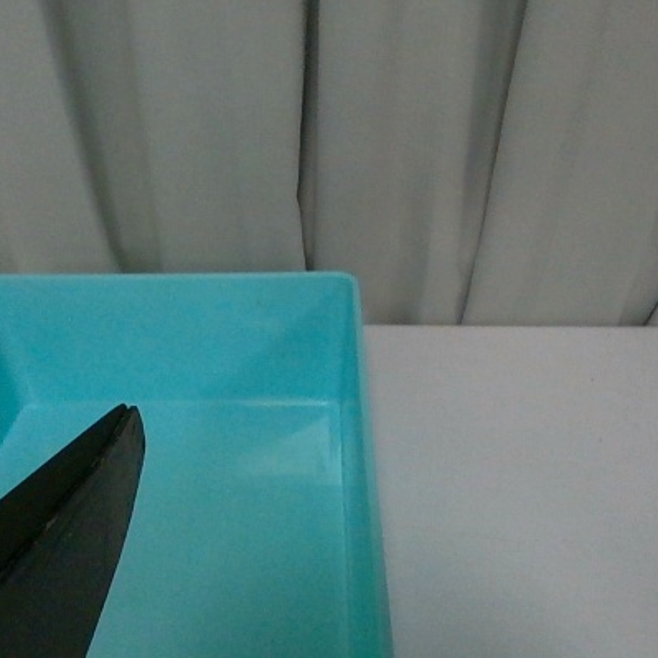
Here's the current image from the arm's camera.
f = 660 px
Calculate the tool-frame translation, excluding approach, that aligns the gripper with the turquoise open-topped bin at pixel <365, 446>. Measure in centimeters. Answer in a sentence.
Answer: Aligning the claw with the turquoise open-topped bin at pixel <365, 446> in the gripper frame takes 0.3 cm to the right and 13.5 cm down.
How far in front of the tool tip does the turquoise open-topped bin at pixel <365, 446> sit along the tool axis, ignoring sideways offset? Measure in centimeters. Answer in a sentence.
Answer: Measured along the approach axis, the fingertips are short of the turquoise open-topped bin at pixel <365, 446> by 12.8 cm.
